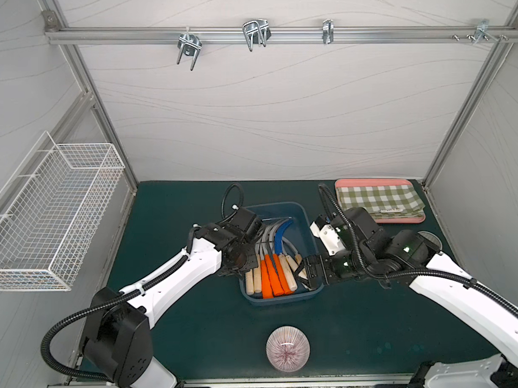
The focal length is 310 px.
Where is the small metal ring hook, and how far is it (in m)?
(329, 34), 0.792 m
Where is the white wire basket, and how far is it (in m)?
(36, 233), 0.692 m
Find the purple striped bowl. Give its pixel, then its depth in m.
(287, 348), 0.824 m
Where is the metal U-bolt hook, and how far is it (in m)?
(255, 31), 0.784 m
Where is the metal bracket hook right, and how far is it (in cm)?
(482, 29), 78.0 cm
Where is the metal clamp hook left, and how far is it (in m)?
(188, 43), 0.811 m
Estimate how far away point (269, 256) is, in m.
1.009
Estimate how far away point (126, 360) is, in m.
0.427
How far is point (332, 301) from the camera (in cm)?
93.0
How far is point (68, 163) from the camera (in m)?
0.812
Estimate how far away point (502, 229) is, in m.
0.804
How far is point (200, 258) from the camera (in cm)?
54.9
